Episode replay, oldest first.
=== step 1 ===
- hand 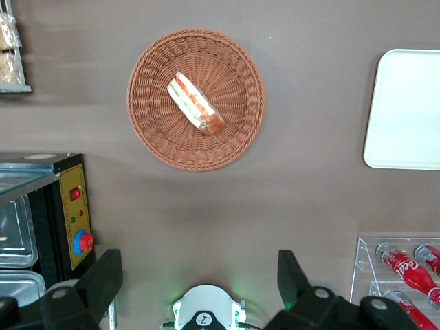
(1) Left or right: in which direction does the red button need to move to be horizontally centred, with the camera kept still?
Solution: right
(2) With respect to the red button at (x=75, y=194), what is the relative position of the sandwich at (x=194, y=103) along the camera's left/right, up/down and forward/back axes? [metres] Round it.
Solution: 0.28 to the right, 0.18 up, 0.09 back
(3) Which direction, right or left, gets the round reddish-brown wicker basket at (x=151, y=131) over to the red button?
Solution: left
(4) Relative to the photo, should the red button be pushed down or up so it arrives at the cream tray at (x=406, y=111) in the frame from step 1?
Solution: up
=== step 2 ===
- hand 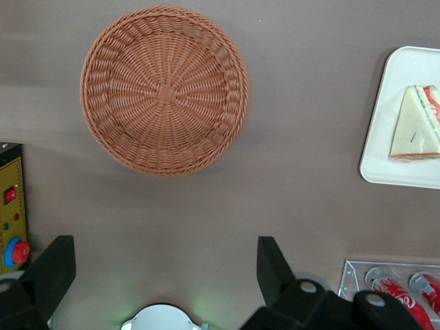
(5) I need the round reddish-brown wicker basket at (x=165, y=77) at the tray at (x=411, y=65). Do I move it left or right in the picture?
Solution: right
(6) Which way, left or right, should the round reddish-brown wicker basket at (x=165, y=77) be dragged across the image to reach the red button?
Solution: left
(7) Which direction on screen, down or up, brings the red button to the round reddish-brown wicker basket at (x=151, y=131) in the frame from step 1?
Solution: up
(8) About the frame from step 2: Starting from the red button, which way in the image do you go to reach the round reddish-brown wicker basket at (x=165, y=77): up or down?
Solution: up
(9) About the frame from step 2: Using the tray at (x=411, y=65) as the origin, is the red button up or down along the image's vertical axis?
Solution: down
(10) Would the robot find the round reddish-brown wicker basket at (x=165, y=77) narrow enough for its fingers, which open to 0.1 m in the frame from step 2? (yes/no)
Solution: No.
